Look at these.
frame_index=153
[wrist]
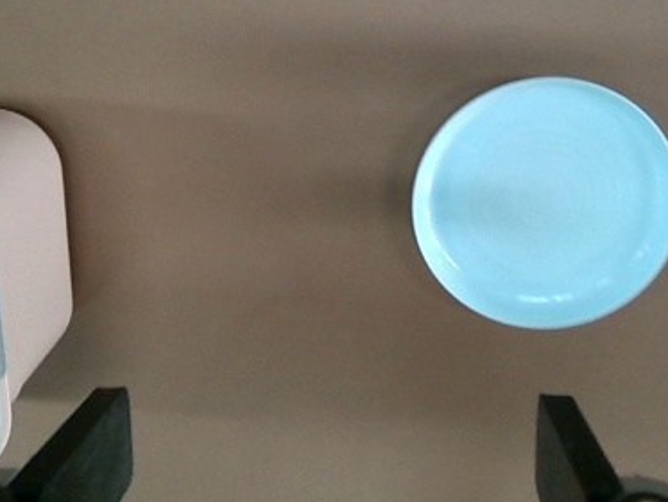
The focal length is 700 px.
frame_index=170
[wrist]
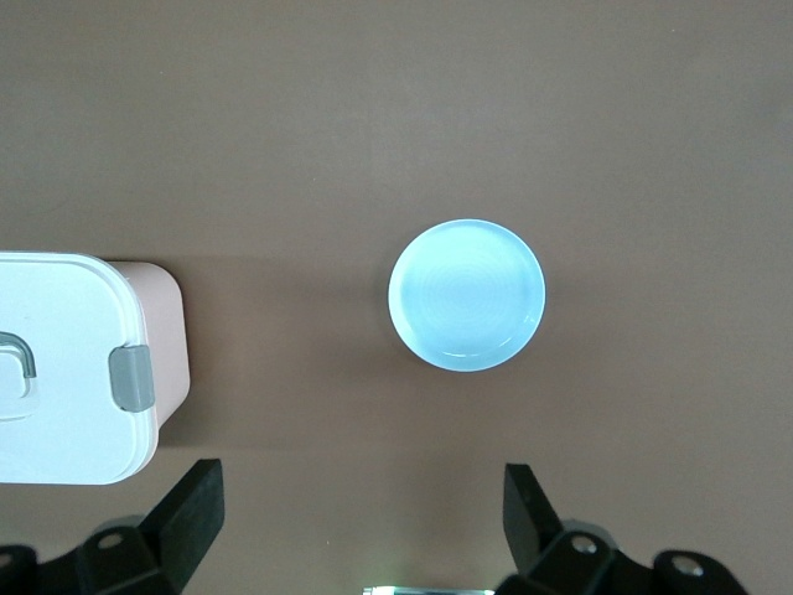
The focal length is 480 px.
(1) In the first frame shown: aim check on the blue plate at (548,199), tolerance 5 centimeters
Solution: nope
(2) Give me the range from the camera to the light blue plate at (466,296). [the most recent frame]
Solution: 58.3 centimeters
